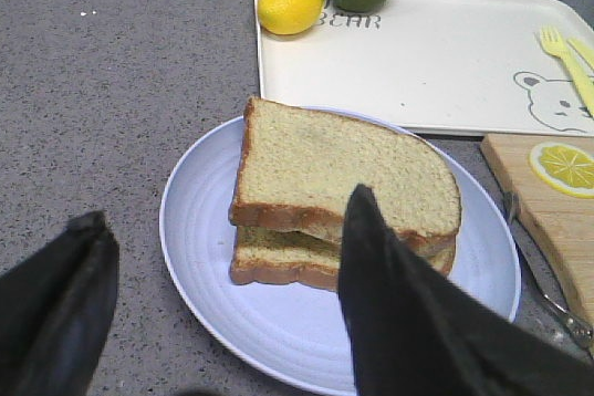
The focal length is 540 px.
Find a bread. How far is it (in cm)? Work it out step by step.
Position in the image: (304, 158)
Edge pixels: (240, 161), (461, 207)
Size in pixels = sqrt((461 - 240)**2 + (207 - 161)**2) = 226 px
Physical size ~ 14.2 cm
Depth = focal length * physical size / size in pixels = 540 * 14.2 / 226 = 33.9 cm
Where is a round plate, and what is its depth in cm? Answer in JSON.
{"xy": [285, 330], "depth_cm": 32.1}
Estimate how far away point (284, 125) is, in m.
0.374
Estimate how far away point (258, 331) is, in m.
0.315
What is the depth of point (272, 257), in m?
0.331
